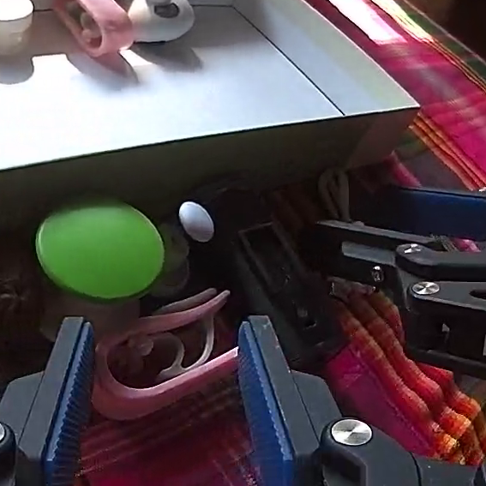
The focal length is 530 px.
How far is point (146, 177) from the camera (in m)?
0.160
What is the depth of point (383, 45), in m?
0.356
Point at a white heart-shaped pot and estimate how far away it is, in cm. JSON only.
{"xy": [3, 24], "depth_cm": 21.4}
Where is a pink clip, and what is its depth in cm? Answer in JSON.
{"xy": [93, 18], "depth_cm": 22.8}
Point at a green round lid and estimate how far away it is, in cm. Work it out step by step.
Pixel: (99, 249)
Edges: (37, 257), (164, 247)
Size in pixels = √((164 − 37)² + (257 − 247)²) = 127 px
Physical size ≈ 3.3 cm
Distance from the camera = focal length × physical size ÷ size in pixels = 530 × 3.3 ÷ 127 = 13.8 cm
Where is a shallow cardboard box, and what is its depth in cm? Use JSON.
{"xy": [80, 164], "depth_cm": 14.2}
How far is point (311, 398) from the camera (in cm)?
8.8
